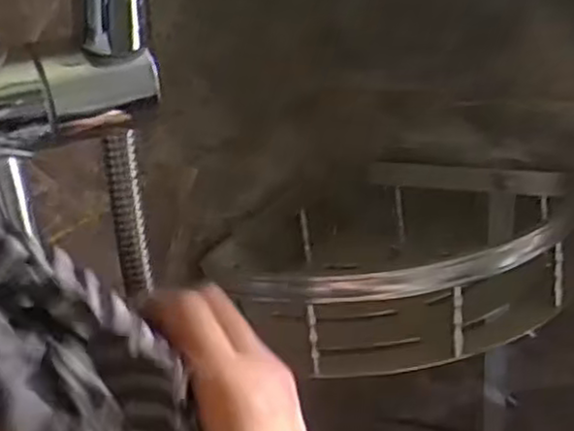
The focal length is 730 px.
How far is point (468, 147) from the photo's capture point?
1.919ft

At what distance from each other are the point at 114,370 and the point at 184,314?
0.111 ft

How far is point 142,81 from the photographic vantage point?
27.9cm

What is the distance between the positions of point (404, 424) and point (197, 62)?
0.439m

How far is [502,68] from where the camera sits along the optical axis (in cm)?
55.0

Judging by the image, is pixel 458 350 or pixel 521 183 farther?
pixel 521 183

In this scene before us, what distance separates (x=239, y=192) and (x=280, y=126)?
0.109 meters

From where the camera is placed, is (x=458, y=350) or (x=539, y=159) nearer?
(x=458, y=350)

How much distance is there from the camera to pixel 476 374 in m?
0.677

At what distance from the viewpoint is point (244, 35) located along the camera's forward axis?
1.708 feet

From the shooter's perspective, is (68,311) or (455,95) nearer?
(68,311)

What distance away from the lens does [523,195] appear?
23.00 inches

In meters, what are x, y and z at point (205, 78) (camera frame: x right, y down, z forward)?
(-0.053, -0.089, 0.471)

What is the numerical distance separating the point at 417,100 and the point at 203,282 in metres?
0.236

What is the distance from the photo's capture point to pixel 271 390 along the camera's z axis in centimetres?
28.2

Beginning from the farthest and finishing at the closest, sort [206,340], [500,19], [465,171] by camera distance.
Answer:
1. [465,171]
2. [500,19]
3. [206,340]

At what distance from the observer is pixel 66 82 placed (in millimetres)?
264

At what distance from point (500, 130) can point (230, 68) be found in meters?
0.222

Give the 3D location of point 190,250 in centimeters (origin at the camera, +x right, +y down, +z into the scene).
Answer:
(-6.3, 2.3, 47.4)

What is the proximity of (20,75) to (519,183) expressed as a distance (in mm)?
428

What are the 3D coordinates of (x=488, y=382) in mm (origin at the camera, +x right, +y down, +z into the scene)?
(187, 156, 673)

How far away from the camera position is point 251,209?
0.544 meters

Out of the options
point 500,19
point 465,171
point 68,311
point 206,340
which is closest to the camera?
point 68,311
